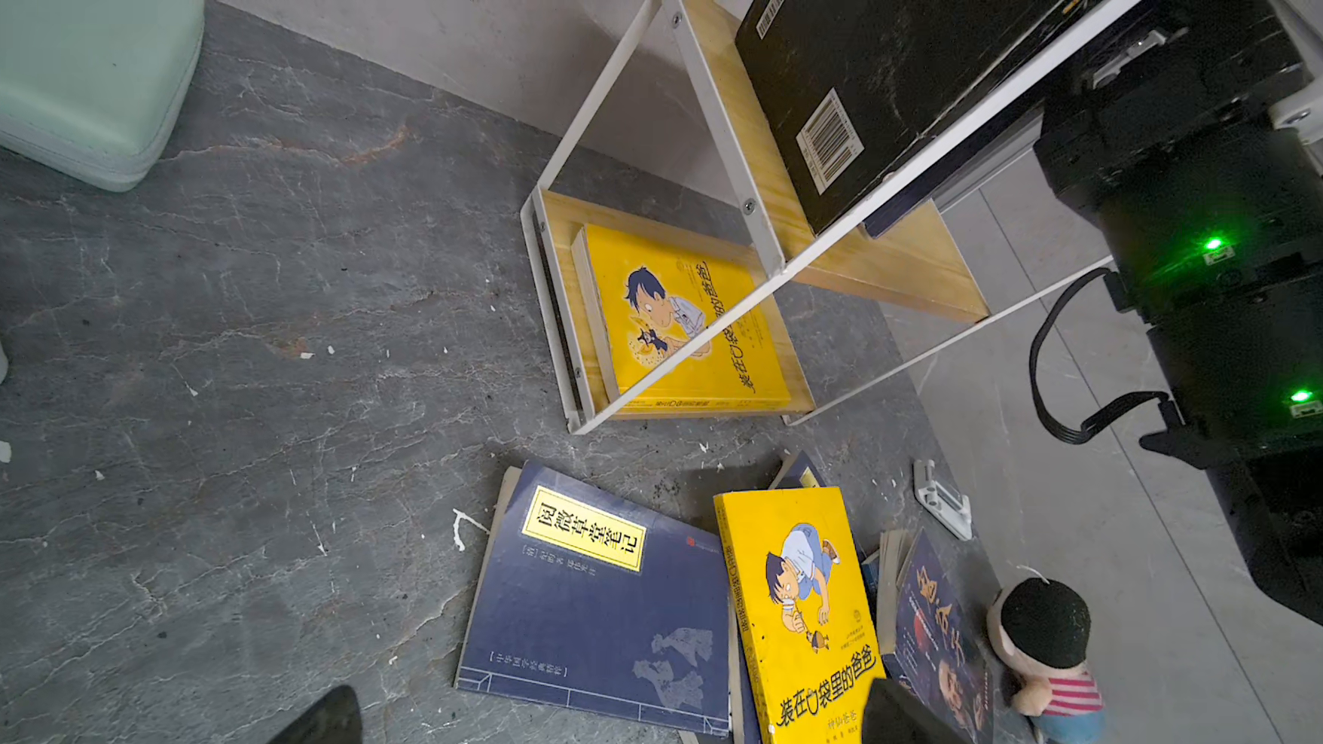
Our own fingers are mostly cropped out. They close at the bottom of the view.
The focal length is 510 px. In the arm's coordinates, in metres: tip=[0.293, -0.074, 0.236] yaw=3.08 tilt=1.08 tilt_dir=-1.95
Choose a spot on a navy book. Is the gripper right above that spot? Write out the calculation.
Navy book: pixel (603, 594)
Going straight down, the gripper lands at: (385, 739)
Error right in the image: about 0.117 m
Error up in the image: about 0.078 m
Image right, in the arm's axes = (cos(yaw), sin(yaw)) = (cos(3.08), sin(3.08)) = (-0.998, 0.062)
Image up, in the arm's axes = (-sin(yaw), cos(yaw)) = (-0.062, -0.998)
Move = error right * image right + error up * image up = 0.117 * (-0.998, 0.062) + 0.078 * (-0.062, -0.998) = (-0.122, -0.071) m
Goal = tip + move = (0.293, -0.074) + (-0.122, -0.071) = (0.171, -0.145) m
Distance to move = sqrt((-0.122)^2 + (-0.071)^2) = 0.141 m
Lined up (within 0.02 m)? 0.141 >= 0.02, so no
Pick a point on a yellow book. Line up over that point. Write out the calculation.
Yellow book: pixel (804, 616)
Going straight down, the gripper lands at: (385, 739)
Error right in the image: about 0.296 m
Error up in the image: about 0.079 m
Image right, in the arm's axes = (cos(yaw), sin(yaw)) = (cos(3.08), sin(3.08)) = (-0.998, 0.062)
Image up, in the arm's axes = (-sin(yaw), cos(yaw)) = (-0.062, -0.998)
Move = error right * image right + error up * image up = 0.296 * (-0.998, 0.062) + 0.079 * (-0.062, -0.998) = (-0.300, -0.060) m
Goal = tip + move = (0.293, -0.074) + (-0.300, -0.060) = (-0.007, -0.134) m
Distance to move = sqrt((-0.300)^2 + (-0.060)^2) = 0.306 m
Lined up to begin with (within 0.02 m)? 0.306 >= 0.02, so no
